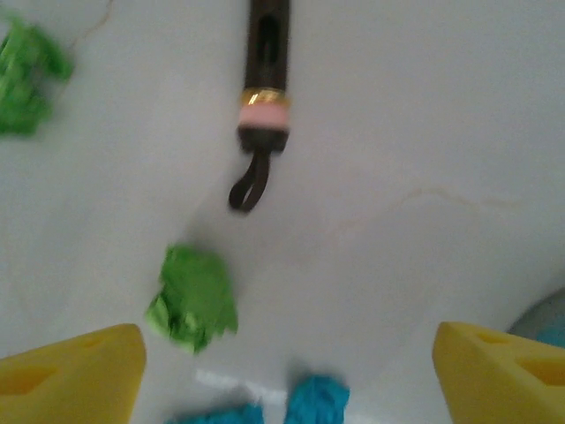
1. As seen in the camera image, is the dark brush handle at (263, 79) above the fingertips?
Yes.
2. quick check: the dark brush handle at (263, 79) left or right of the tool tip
Should be left.
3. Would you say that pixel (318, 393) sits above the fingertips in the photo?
No.
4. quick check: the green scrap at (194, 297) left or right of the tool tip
Should be left.
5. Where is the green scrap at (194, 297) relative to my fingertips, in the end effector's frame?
It's 48 mm left, 46 mm down and 73 mm forward in the gripper's frame.
